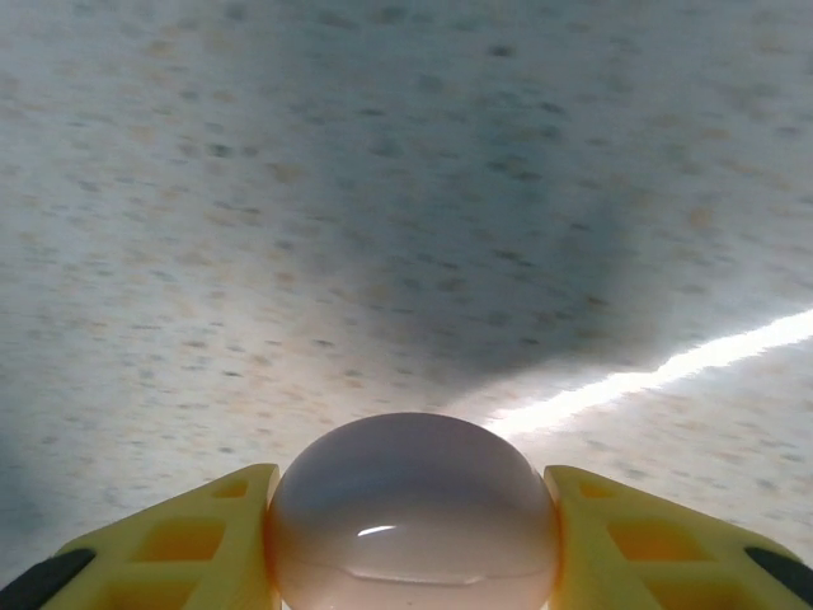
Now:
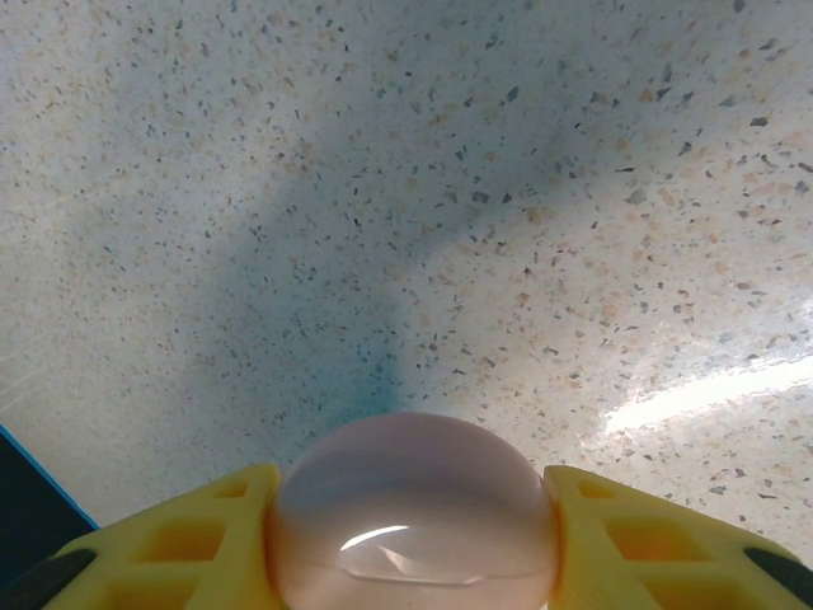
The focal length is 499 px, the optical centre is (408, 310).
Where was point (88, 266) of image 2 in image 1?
out of view
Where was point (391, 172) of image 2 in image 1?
[117, 118]
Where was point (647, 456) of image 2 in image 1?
hidden
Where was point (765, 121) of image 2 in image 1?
[506, 50]
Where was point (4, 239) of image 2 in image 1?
out of view
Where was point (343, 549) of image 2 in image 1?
moved
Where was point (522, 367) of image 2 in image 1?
[298, 365]
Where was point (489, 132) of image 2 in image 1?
[218, 65]
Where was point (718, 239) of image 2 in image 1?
[477, 199]
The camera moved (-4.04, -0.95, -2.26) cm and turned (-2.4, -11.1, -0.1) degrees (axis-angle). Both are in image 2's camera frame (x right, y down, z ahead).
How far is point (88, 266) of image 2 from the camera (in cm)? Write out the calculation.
In image 1: out of view, so can't triangulate
Depth by eye ~ 26.6 cm
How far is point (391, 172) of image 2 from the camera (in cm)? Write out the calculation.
In image 1: (117, 118)
Lens distortion: small
Without the rotation = (117, 118) rotated by (2.4, 11.1, 0.1) degrees = (232, 111)
Disparity in x = 232 - 391 = -159 px
Pixels from centre = 232 - 408 = -176 px
Depth = (focal length * move right - pixels from centre * move ahead) / disparity = (499 * (-4.04) - (-176) * (-2.26)) / (-159) = (-2015.96 - 397.76) / (-159) = -2413.72 / (-159) = 15.2 cm
